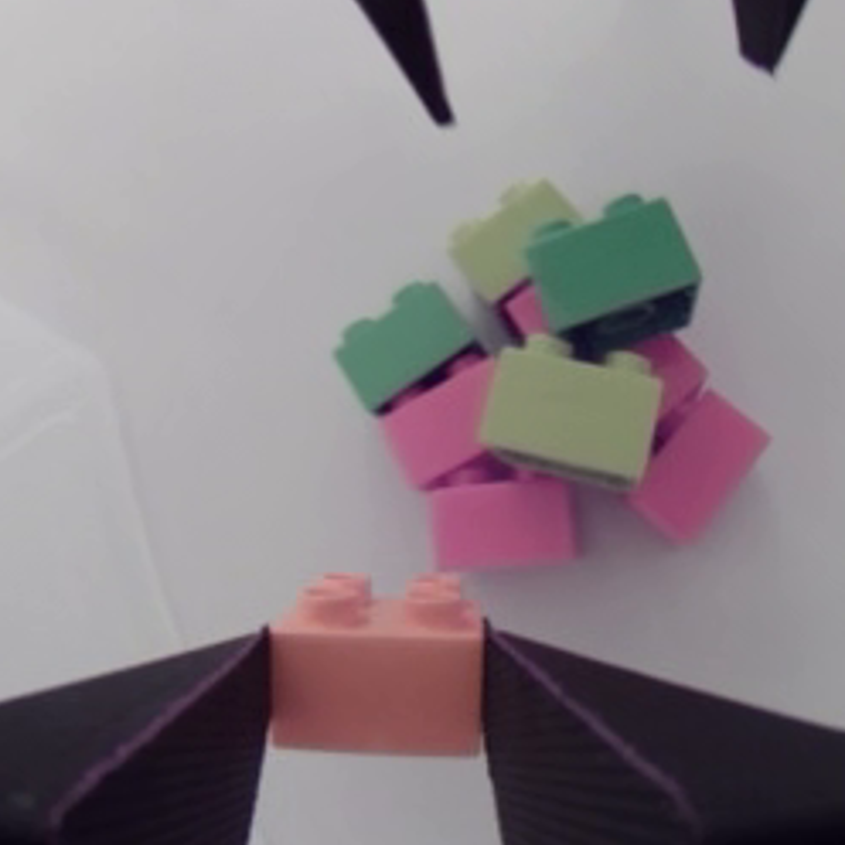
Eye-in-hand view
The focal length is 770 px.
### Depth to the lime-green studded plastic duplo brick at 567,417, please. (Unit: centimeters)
Looks like 13.9 cm.

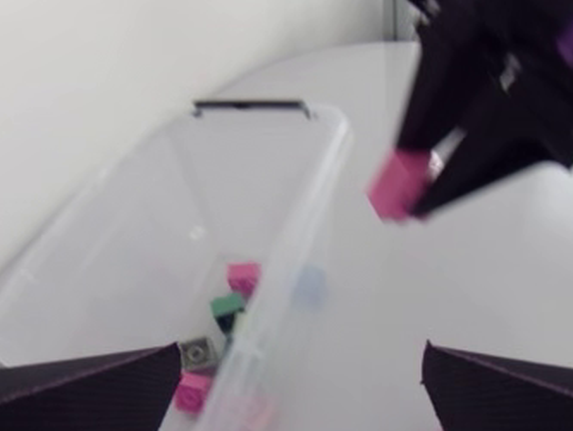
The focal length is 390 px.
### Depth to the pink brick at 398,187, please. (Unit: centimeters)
Looks like 18.1 cm.

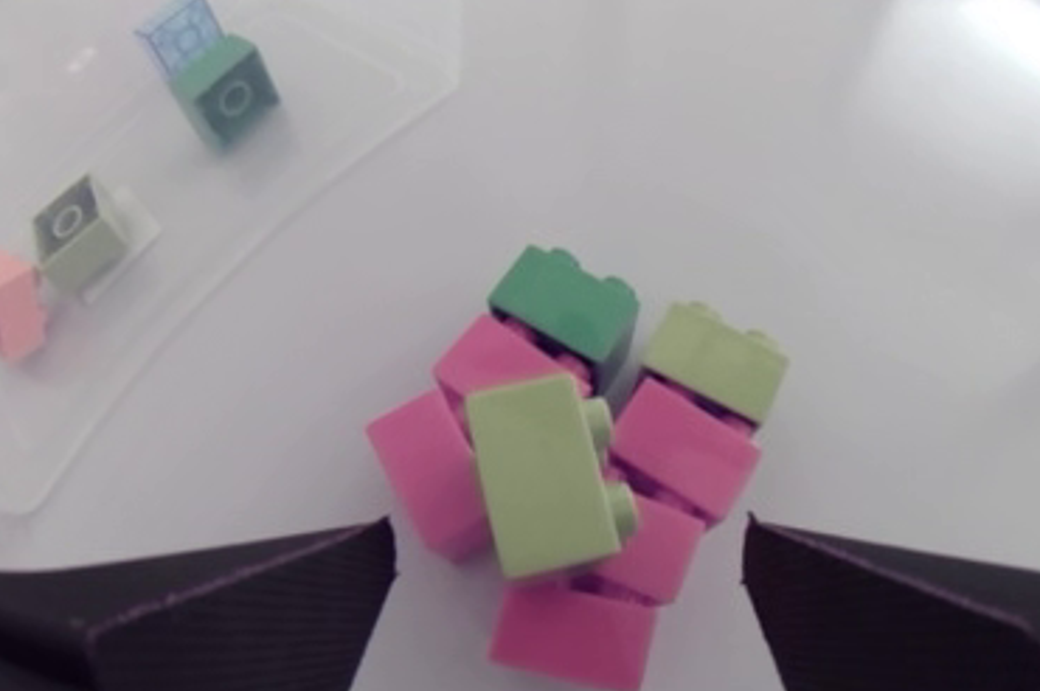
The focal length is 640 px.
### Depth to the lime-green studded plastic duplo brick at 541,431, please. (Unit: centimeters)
Looks like 10.4 cm.

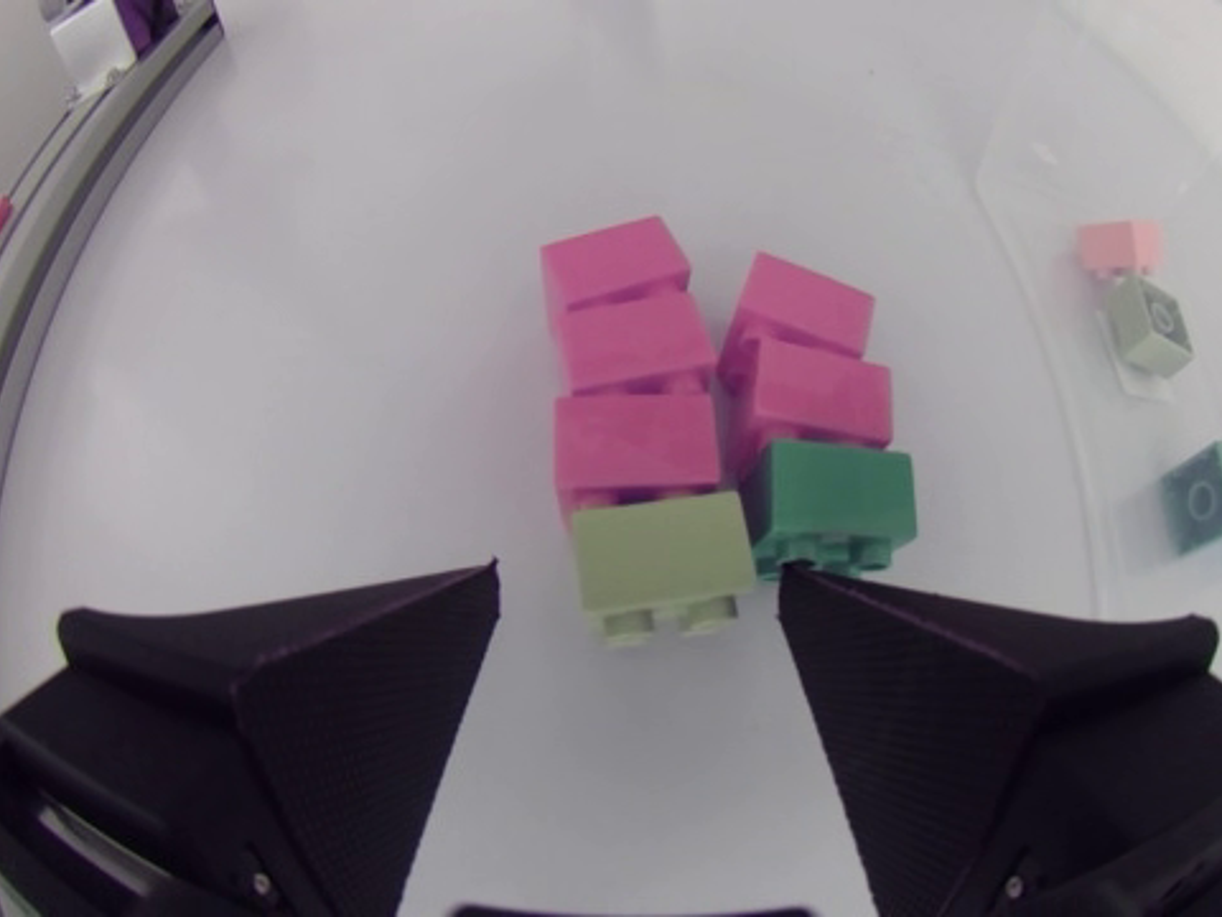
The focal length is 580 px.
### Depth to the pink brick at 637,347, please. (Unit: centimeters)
Looks like 12.2 cm.

